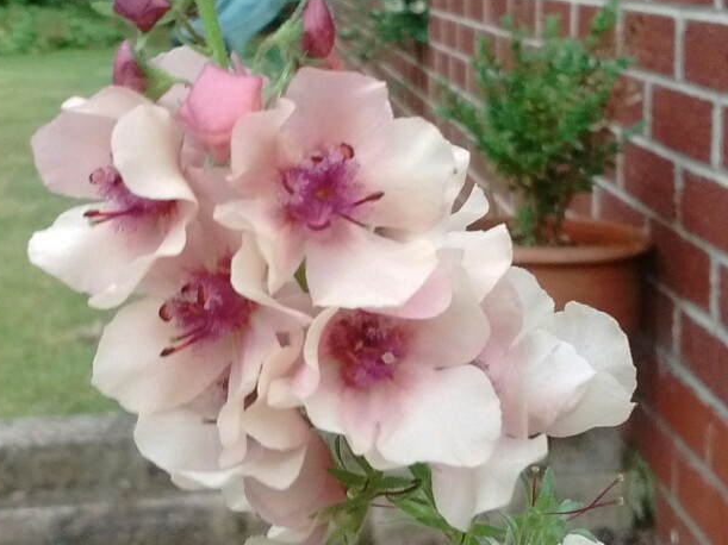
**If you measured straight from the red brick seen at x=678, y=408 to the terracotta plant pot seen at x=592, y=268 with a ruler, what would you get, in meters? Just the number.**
0.18

